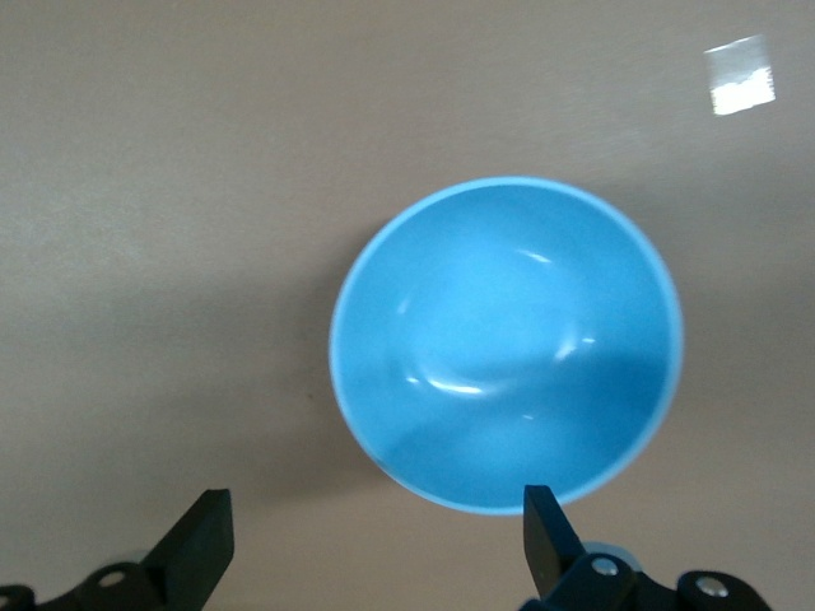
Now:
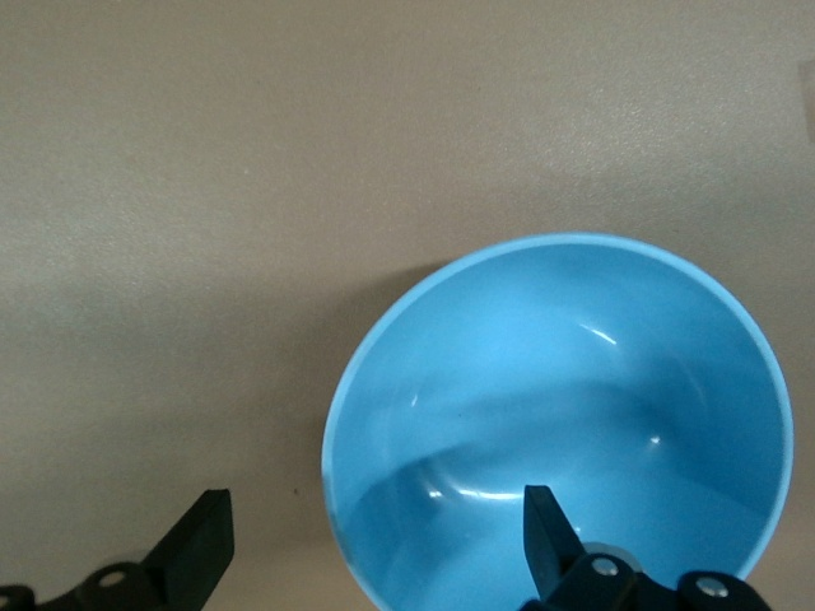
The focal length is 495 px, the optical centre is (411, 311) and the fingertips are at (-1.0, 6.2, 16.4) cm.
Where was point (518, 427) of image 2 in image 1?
[480, 337]
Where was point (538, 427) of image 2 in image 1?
[494, 337]
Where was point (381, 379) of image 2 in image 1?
[371, 301]
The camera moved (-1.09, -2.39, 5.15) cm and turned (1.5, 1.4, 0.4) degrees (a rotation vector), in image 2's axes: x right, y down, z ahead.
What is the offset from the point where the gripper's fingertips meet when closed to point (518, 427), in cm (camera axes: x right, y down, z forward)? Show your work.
In image 1: (480, 337)
Lens distortion: small
Without the rotation = (480, 337) rotated by (-1.5, -1.4, -0.4) degrees = (468, 349)
Parallax in y = 349 − 427 = -78 px
Pixels from centre = 349 − 311 = 38 px
Depth = (focal length × move down − pixels from centre × move ahead) / parallax = (495 × (-2.39) − 38 × 5.15) / (-78) = (-1183.05 − 195.7) / (-78) = -1378.75 / (-78) = 17.7 cm
Right of the camera = (x − centre x) × depth / focal length = (518 − 411) × 17.7 / 495 = 3.8 cm
Down from the camera = (y − centre y) × depth / focal length = (427 − 311) × 17.7 / 495 = 4.1 cm
From the fingertips = (right, down, depth) − fingertips = (3.8, 4.1, 17.7) − (-1.0, 6.2, 16.4) = (4.8, -2.1, 1.3) cm
Is that point where the fingertips would close? no
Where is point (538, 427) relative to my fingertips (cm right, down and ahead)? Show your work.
In image 1: (494, 337)
Lens distortion: small
Without the rotation = (494, 337) rotated by (-1.5, -1.4, -0.4) degrees = (482, 349)
Parallax in y = 349 − 427 = -78 px
Pixels from centre = 349 − 311 = 38 px
Depth = (focal length × move down − pixels from centre × move ahead) / parallax = (495 × (-2.39) − 38 × 5.15) / (-78) = (-1183.05 − 195.7) / (-78) = -1378.75 / (-78) = 17.7 cm
Right of the camera = (x − centre x) × depth / focal length = (538 − 411) × 17.7 / 495 = 4.5 cm
Down from the camera = (y − centre y) × depth / focal length = (427 − 311) × 17.7 / 495 = 4.1 cm
From the fingertips = (right, down, depth) − fingertips = (4.5, 4.1, 17.7) − (-1.0, 6.2, 16.4) = (5.5, -2.1, 1.3) cm
Is that point where the fingertips would close? no
